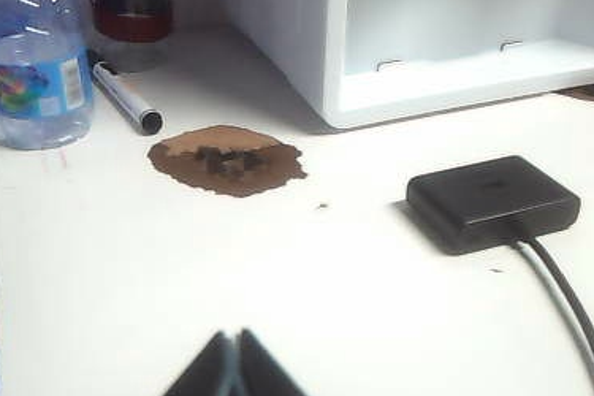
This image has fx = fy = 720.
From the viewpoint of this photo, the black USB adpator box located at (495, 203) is 36.8 cm away.
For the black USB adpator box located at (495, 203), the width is 7.6 cm.
